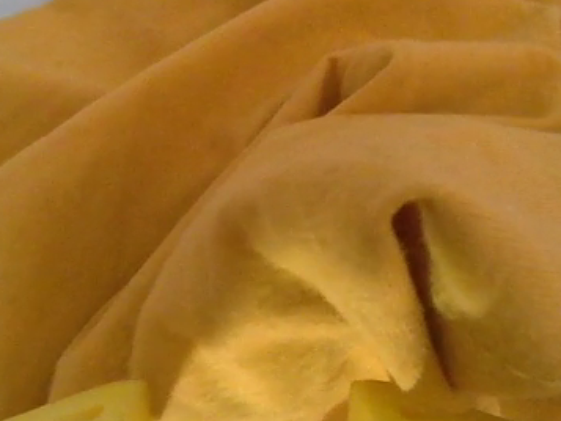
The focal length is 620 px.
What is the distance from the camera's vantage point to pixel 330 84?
11.5 centimetres

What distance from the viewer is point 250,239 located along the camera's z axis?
2.98 inches

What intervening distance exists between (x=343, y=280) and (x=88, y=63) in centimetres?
10.3

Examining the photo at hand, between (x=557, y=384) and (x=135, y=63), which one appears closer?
(x=557, y=384)

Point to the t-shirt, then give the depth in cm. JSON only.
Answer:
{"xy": [271, 319], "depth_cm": 7.9}

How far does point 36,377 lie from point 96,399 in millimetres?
44

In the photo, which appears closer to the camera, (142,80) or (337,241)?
(337,241)

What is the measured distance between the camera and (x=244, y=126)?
0.404 feet

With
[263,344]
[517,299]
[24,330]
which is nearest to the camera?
[517,299]

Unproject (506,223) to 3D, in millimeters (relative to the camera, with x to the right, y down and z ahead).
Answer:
(22, 1, 63)

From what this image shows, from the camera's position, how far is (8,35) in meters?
0.16

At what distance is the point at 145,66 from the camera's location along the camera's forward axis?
0.14 meters

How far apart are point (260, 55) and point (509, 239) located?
76 mm

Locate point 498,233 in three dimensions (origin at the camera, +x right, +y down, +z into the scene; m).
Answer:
(0.022, 0.002, 0.062)

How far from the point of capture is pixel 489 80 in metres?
0.11

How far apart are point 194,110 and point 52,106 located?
41 millimetres

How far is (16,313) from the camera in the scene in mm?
115

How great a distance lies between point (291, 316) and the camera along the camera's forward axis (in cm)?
7.9
